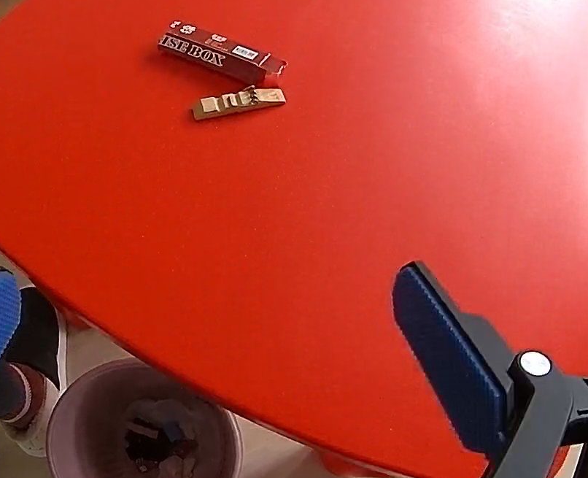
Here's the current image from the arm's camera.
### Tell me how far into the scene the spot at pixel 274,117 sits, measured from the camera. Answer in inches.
10.7

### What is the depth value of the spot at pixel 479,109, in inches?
11.4

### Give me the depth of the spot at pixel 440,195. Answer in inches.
10.1

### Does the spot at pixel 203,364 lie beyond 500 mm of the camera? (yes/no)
No

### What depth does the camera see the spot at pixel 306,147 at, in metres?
0.265

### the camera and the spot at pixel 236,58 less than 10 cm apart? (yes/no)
No

